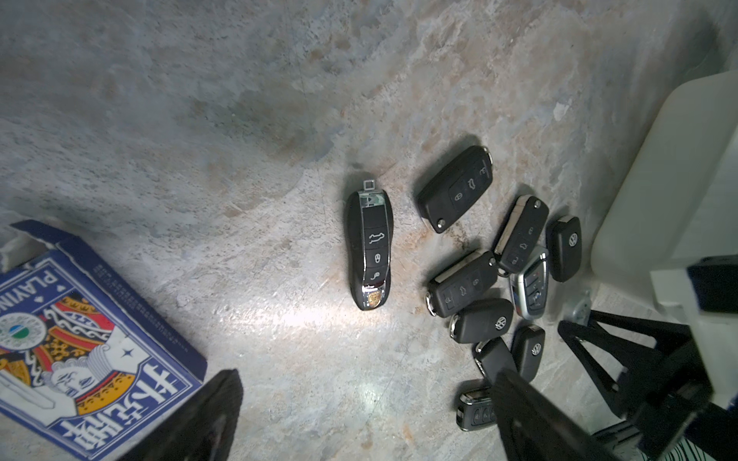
Query: If we drive the gripper forward 7 inches, do the fingertips stop short of the point where they'd be even with the chrome-trimmed car key at <370, 223>?
Result: No
Query: If the robot picked up the chrome-trimmed car key at <370, 223>, which horizontal direction would it need to carry it to reach the long glossy key at <529, 215>?
Result: Right
Query: gripper needs to close in on the chrome-trimmed car key at <370, 223> — up or down in the frame?
Result: Up
Query: Is advancing the gripper 12 inches too little to take its fingertips up to the long glossy key at <529, 215>?
Result: No
Query: Which lateral direction should the end effector move to line up with the slim black key at <462, 181>?
Result: Right
